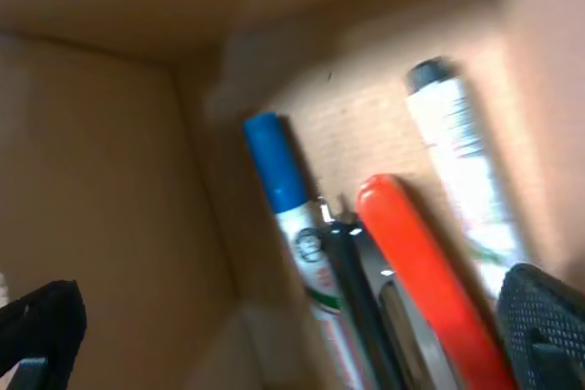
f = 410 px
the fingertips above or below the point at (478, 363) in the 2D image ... Above.
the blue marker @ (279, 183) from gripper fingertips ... 7 cm.
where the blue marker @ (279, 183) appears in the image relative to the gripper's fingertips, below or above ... Above.
